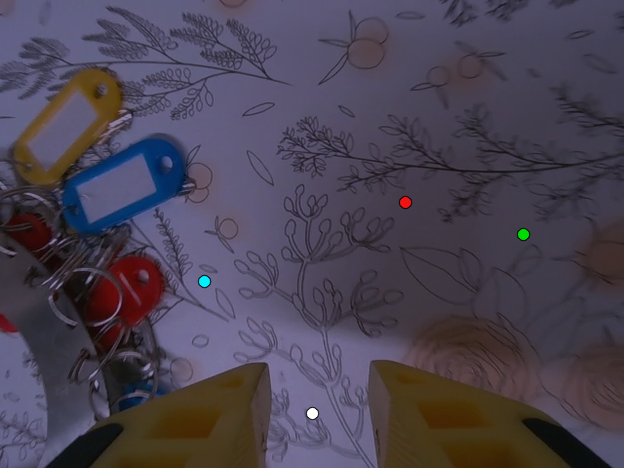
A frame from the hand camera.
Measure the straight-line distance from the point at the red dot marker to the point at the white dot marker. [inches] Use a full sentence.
The point at the red dot marker and the point at the white dot marker sit about 3.0 inches from each other.
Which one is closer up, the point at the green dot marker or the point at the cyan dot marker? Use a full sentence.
Between the point at the green dot marker and the point at the cyan dot marker, the lens is nearest to the point at the green dot marker.
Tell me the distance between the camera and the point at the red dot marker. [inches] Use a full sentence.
From the lens, the point at the red dot marker is about 4.6 inches away.
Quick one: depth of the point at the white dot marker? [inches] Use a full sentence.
The camera sees the point at the white dot marker at a depth of 5.1 inches.
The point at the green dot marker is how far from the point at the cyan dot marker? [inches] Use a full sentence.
The distance of the point at the cyan dot marker from the point at the green dot marker is about 4.0 inches.
